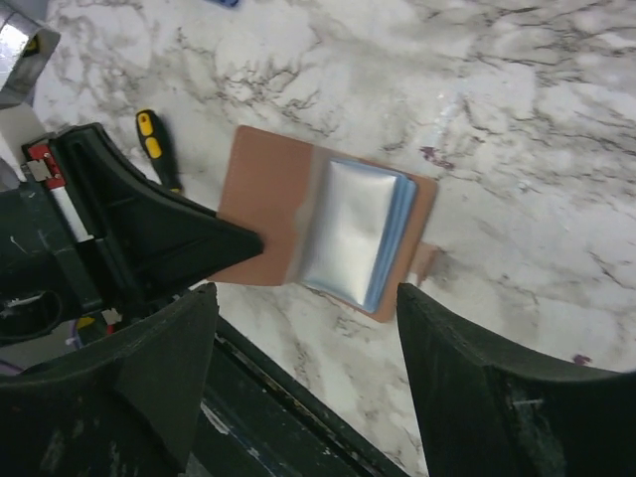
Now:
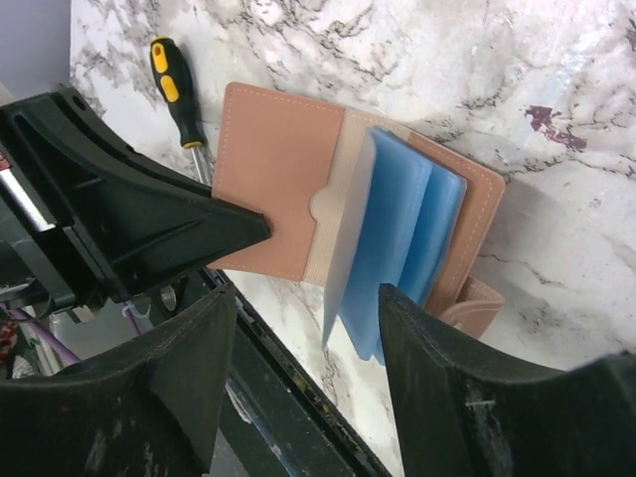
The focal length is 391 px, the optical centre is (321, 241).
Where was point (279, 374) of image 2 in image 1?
[254, 378]
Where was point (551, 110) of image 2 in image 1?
[433, 148]
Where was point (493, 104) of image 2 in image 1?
[401, 147]
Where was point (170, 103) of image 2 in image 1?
[153, 159]
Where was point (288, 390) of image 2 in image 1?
[263, 390]
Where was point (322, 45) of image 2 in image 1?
[284, 114]
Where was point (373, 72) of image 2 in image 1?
[322, 130]
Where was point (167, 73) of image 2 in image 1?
[152, 135]
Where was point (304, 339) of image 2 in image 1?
[277, 338]
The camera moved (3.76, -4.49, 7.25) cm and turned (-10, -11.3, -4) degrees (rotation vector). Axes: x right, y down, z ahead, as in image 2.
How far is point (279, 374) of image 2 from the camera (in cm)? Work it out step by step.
Match in image 1: (254, 378)
Lens distortion: small
Corrected for the turn = (254, 378) rotated by (10, 11.3, 4) degrees = (327, 301)
Parallax in y = 301 - 374 = -73 px
Pixels from centre = 301 - 241 = 60 px
Depth = (focal length × move down - pixels from centre × move ahead) / parallax = (391 × (-4.49) - 60 × 7.25) / (-73) = (-1755.59 - 435) / (-73) = -2190.59 / (-73) = 30.0 cm
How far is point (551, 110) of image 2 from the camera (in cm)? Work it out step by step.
Match in image 1: (433, 148)
Lens distortion: small
Corrected for the turn = (433, 148) rotated by (10, 11.3, 4) degrees = (543, 72)
Parallax in y = 72 - 110 = -38 px
Pixels from centre = 72 - 241 = -169 px
Depth = (focal length × move down - pixels from centre × move ahead) / parallax = (391 × (-4.49) - (-169) × 7.25) / (-38) = (-1755.59 - (-1225.25)) / (-38) = -530.34 / (-38) = 14.0 cm
